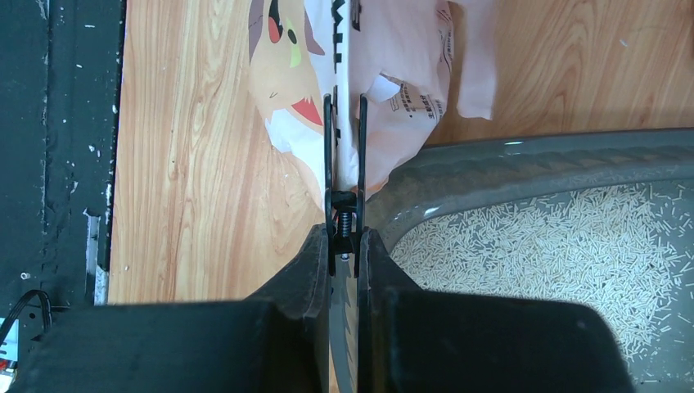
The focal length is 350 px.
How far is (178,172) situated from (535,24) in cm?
32.8

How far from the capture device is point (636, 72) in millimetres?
277

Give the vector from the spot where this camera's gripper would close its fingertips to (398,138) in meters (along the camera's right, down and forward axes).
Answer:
(0.036, -0.049, 0.046)

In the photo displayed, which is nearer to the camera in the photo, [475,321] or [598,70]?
[475,321]

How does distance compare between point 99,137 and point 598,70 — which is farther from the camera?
point 99,137

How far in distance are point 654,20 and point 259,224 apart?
1.187ft

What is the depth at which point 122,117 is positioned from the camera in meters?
0.32

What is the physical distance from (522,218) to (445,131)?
10.0 centimetres

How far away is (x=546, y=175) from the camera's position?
7.95 inches

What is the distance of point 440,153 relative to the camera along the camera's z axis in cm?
23.4

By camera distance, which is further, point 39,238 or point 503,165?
point 39,238

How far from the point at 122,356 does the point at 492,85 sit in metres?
0.31

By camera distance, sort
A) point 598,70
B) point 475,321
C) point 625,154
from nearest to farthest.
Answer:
point 475,321
point 625,154
point 598,70

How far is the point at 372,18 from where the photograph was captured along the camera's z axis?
0.15 metres

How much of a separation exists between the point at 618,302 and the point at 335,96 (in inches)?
12.66

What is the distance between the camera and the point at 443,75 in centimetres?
21.6

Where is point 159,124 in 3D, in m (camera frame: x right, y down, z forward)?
(-0.166, -0.063, 0.315)

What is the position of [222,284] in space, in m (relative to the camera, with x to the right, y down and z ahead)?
(-0.117, 0.087, 0.338)

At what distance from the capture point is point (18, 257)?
13.53 inches

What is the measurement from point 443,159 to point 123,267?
318 mm

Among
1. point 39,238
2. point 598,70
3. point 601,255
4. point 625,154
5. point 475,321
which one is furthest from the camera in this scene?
point 39,238

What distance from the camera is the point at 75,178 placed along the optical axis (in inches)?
12.91

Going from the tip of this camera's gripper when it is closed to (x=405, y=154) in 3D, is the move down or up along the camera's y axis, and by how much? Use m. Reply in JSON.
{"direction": "up", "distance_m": 0.041}

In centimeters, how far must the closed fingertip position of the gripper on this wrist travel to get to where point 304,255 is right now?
4.1

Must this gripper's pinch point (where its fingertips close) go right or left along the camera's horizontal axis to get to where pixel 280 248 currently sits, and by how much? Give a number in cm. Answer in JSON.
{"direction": "left", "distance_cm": 5.3}

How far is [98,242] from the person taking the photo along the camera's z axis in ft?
1.11

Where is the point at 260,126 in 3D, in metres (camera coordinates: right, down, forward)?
(-0.073, -0.060, 0.309)
